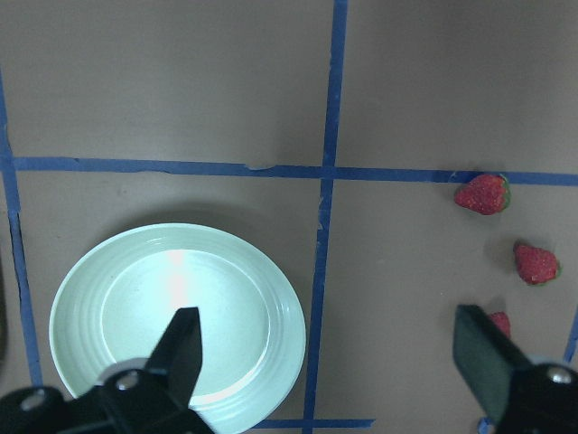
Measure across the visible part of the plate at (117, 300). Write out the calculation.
Physical size ≈ 19.4 cm
Edge pixels: (58, 290), (304, 353)
Size in the image = √((304 − 58)² + (353 − 290)²) = 254 px
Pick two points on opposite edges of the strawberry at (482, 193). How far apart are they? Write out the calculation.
Physical size ≈ 2.9 cm
Edge pixels: (482, 174), (482, 213)
Size in the image = 213 − 174 = 39 px
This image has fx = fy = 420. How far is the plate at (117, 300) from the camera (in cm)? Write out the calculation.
Distance from the camera = focal length × physical size ÷ size in the image = 420 × 19.4 ÷ 254 = 32.1 cm
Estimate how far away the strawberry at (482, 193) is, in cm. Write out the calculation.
Distance from the camera = focal length × physical size ÷ size in the image = 420 × 2.9 ÷ 39 = 31.2 cm
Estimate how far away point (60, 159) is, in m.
0.31
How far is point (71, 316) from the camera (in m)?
0.33
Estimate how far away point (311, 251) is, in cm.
34.4
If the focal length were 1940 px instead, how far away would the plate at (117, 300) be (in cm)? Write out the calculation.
Distance from the camera = focal length × physical size ÷ size in the image = 1940 × 19.4 ÷ 254 = 148.2 cm
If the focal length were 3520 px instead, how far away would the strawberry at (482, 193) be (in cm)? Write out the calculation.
Distance from the camera = focal length × physical size ÷ size in the image = 3520 × 2.9 ÷ 39 = 261.7 cm
